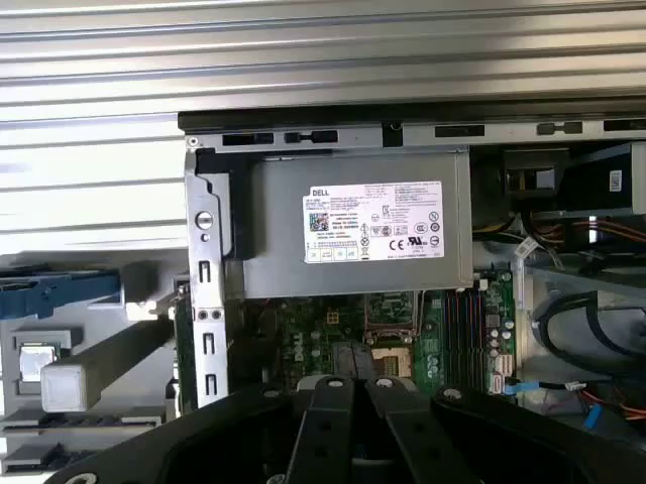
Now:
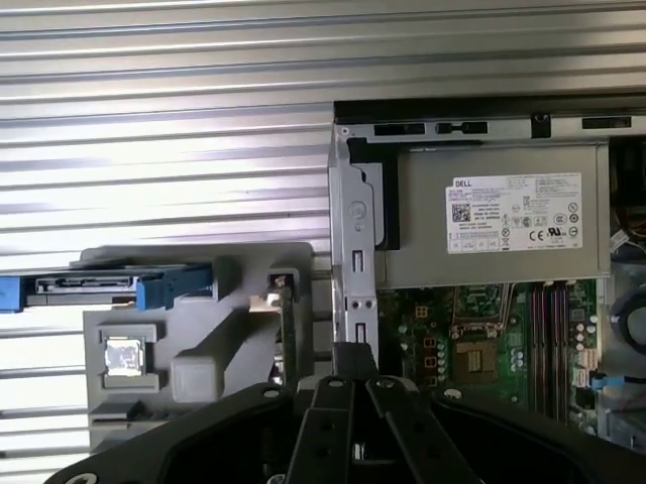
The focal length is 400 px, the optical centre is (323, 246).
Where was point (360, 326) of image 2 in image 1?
[208, 336]
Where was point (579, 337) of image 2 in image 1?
[494, 343]
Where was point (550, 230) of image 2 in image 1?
[411, 239]
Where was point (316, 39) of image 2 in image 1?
[230, 45]
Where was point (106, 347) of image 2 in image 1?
[20, 353]
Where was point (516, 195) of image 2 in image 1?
[375, 204]
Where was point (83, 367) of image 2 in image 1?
[1, 373]
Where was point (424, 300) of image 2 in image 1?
[335, 306]
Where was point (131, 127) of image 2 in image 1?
[47, 134]
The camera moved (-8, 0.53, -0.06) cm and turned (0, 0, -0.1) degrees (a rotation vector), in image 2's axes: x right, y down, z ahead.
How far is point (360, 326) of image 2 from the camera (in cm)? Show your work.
Match in image 1: (208, 336)
Lens distortion: small
With the camera's turn undone = (208, 336) rotated by (0, 0, 0.1) degrees = (208, 336)
Shift in x = 208 - 360 = -152 px
Pixels from centre = 208 - 323 = -115 px
Depth = (focal length * move right - pixels from centre * move ahead) / shift = (400 * (-8) - (-115) * (-0.06)) / (-152) = (-3200 - 6.9) / (-152) = -3206.9 / (-152) = 21.1 cm
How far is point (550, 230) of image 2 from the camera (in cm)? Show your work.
Match in image 1: (411, 239)
Lens distortion: small
With the camera's turn undone = (411, 239) rotated by (0, 0, 0.1) degrees = (411, 239)
Shift in x = 411 - 550 = -139 px
Pixels from centre = 411 - 323 = 88 px
Depth = (focal length * move right - pixels from centre * move ahead) / shift = (400 * (-8) - 88 * (-0.06)) / (-139) = (-3200 - (-5.28)) / (-139) = -3194.72 / (-139) = 23.0 cm
